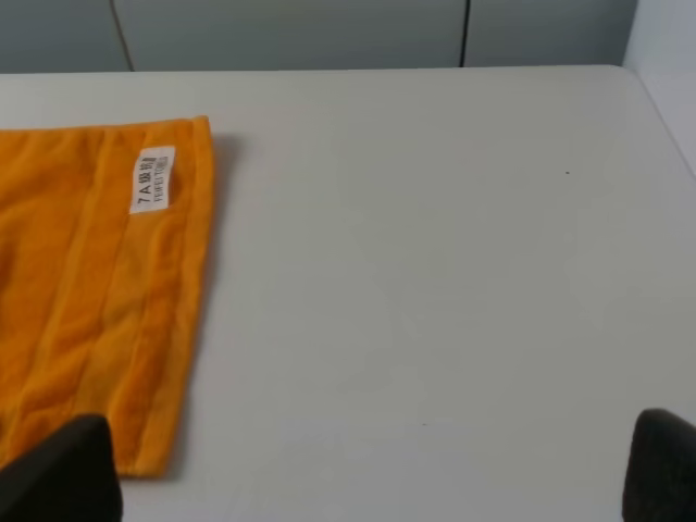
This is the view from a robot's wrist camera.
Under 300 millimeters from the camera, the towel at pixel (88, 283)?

No

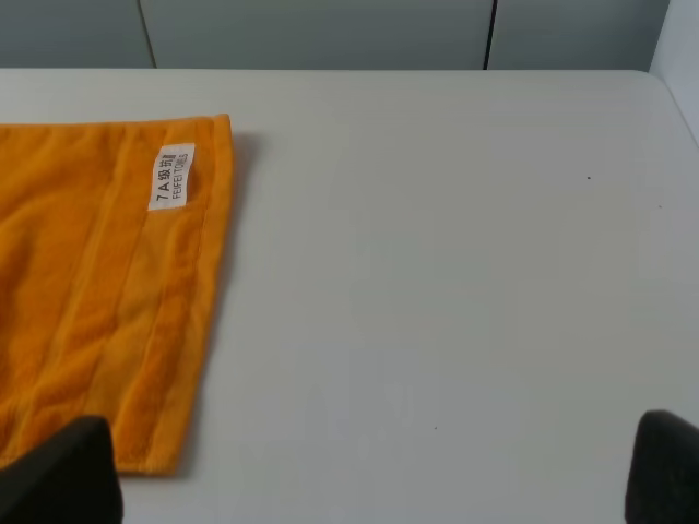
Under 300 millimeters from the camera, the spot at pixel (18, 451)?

No

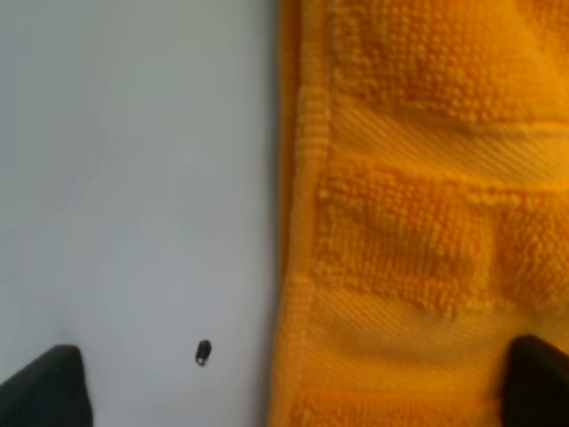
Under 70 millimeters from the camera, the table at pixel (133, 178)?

No

